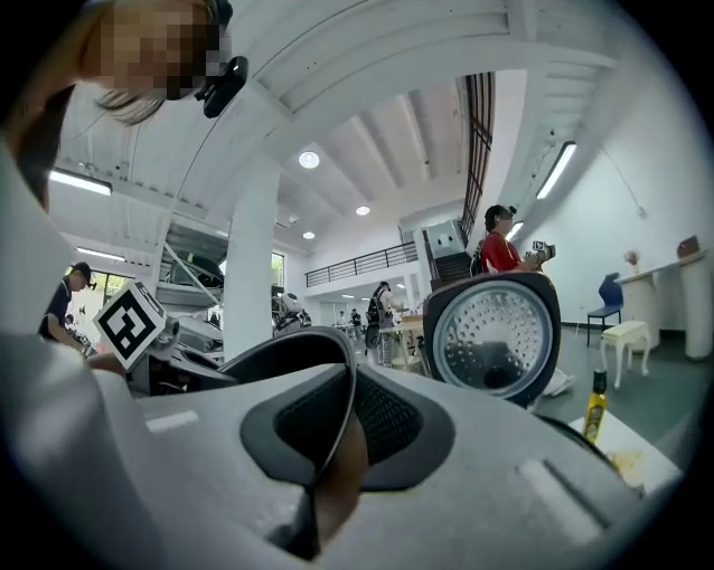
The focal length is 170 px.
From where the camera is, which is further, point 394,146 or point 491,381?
point 394,146

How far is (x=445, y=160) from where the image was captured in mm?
4405

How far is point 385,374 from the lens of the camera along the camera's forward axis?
0.296ft

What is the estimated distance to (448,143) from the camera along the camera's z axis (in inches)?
149.21

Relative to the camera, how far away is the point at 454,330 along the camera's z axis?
28.7 cm

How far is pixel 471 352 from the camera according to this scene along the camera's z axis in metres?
0.276

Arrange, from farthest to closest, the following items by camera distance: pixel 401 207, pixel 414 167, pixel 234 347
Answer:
pixel 401 207, pixel 414 167, pixel 234 347

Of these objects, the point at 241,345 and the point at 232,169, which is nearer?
the point at 241,345

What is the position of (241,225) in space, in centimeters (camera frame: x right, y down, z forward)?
(-77.8, -40.0, 96.6)

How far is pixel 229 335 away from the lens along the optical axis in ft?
2.730

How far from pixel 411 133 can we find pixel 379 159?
120.5 centimetres

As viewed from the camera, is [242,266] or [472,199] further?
[472,199]

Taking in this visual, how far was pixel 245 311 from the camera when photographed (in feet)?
2.932

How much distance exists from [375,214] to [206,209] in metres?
5.614

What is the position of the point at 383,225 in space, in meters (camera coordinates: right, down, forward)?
(1.006, -2.281, 6.192)

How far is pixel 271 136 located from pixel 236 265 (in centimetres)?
122.1

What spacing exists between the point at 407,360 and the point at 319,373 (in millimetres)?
2346

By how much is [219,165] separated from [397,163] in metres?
5.158

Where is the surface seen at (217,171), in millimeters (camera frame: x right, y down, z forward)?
(-1597, -1300, 1371)

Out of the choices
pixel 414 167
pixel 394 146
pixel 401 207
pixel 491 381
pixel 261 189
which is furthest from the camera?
pixel 401 207

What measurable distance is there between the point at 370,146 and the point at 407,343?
508.1cm

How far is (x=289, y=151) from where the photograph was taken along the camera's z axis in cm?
116.3

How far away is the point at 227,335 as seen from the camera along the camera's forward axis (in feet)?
2.775
